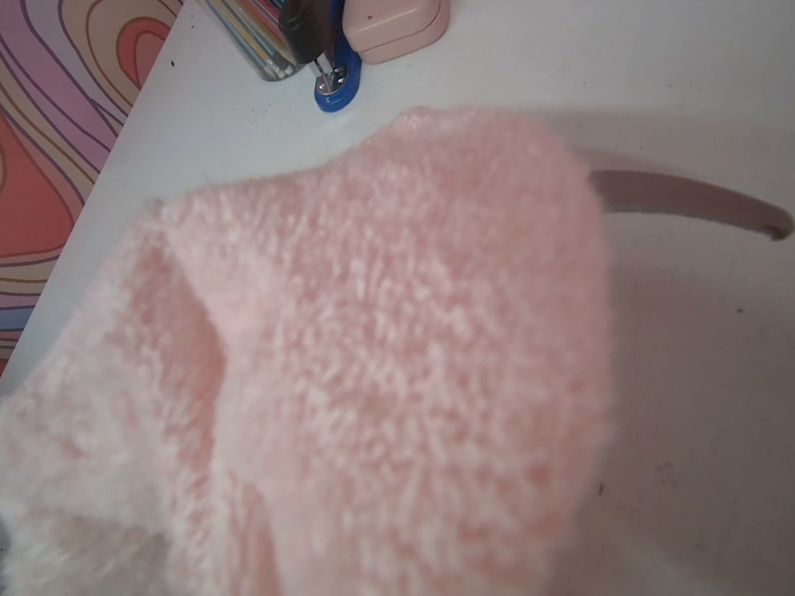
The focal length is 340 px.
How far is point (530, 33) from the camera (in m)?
0.204
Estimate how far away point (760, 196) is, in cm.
13.9
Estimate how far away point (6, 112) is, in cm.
38.6
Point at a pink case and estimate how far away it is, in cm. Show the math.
Pixel: (394, 22)
Edges: (343, 26), (446, 26)
Size in pixels = 446 − 343 = 103 px
True size ≈ 7.0 cm
Depth = focal length × true size / size in pixels = 340 × 7.0 / 103 = 23.1 cm
